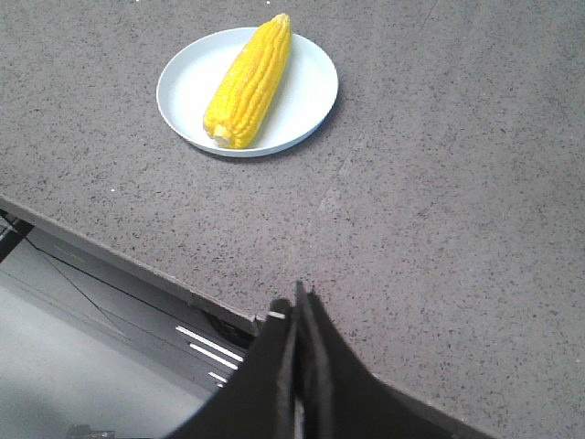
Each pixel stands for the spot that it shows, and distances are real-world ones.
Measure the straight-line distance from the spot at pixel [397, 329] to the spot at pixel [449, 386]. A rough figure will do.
Approximately 5 cm
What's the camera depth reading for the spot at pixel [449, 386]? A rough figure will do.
Approximately 31 cm
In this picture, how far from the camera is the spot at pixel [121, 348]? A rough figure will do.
Approximately 123 cm
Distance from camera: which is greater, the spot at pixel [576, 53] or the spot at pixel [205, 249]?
The spot at pixel [576, 53]
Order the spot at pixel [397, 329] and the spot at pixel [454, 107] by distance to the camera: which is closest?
The spot at pixel [397, 329]
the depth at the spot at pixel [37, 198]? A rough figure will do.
Approximately 41 cm
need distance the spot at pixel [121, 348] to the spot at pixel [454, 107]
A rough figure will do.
Approximately 110 cm
